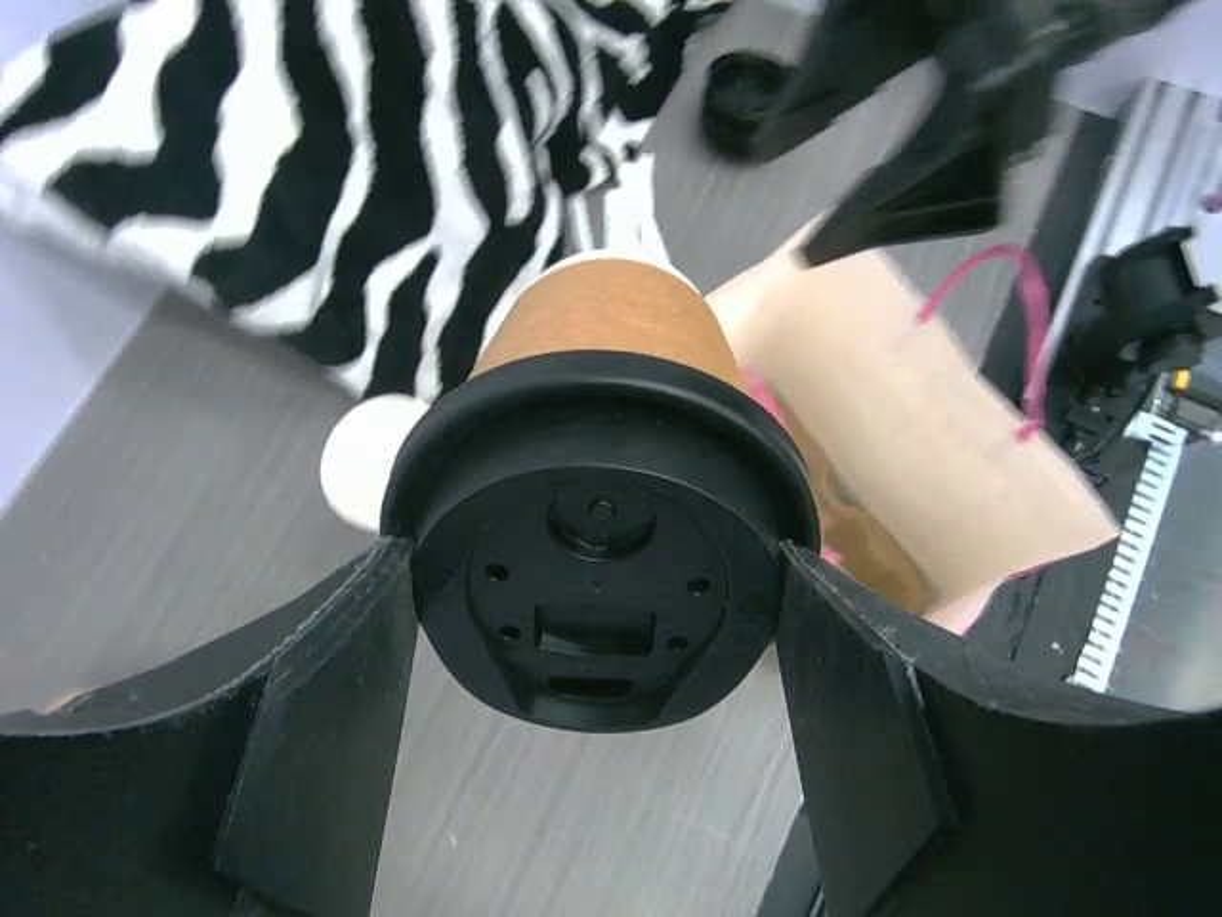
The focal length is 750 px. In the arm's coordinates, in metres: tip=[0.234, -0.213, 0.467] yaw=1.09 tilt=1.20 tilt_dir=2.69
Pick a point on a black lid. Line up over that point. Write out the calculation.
Black lid: at (596, 505)
Where the gripper would land: (596, 554)
Gap right in the picture ≈ 0.001 m
Gap up in the picture ≈ 0.006 m
Picture right, in the arm's axes = (cos(yaw), sin(yaw)) = (cos(1.09), sin(1.09)) = (0.462, 0.887)
Picture up, in the arm's axes = (-sin(yaw), cos(yaw)) = (-0.887, 0.462)
Move = gap right · picture right + gap up · picture up = 0.001 · (0.462, 0.887) + 0.006 · (-0.887, 0.462) = (-0.005, 0.004) m
Target = tip + move = (0.234, -0.213) + (-0.005, 0.004) = (0.229, -0.209) m
Distance to move = √((-0.005)² + 0.004²) = 0.006 m
Lined up before the move (within 0.02 m)? 0.006 < 0.02, so yes
